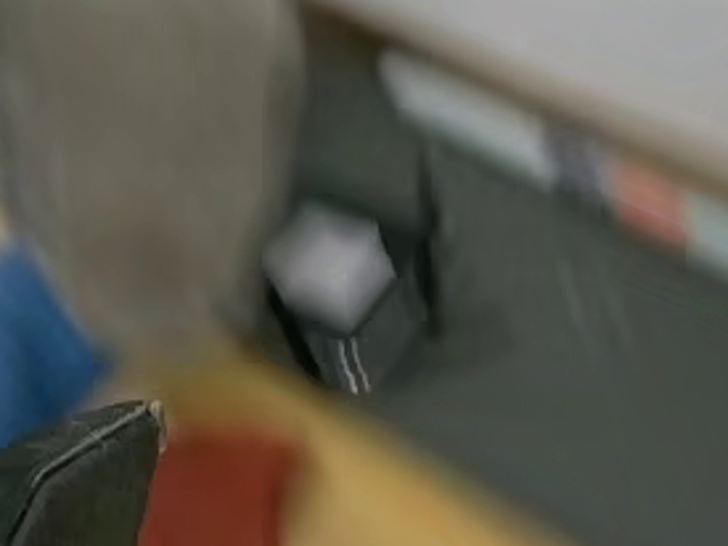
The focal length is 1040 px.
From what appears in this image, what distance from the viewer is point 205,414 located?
32.5 centimetres

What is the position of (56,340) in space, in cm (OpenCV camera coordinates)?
(-9.9, 2.2, 34.4)

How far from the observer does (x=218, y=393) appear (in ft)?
1.083

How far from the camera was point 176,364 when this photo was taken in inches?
13.48

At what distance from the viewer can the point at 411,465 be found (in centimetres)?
29.7

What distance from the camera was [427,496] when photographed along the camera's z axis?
0.942ft

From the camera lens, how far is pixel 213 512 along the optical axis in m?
0.298

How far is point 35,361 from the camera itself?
339mm

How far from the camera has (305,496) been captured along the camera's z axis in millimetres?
292

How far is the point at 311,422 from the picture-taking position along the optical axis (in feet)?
1.026
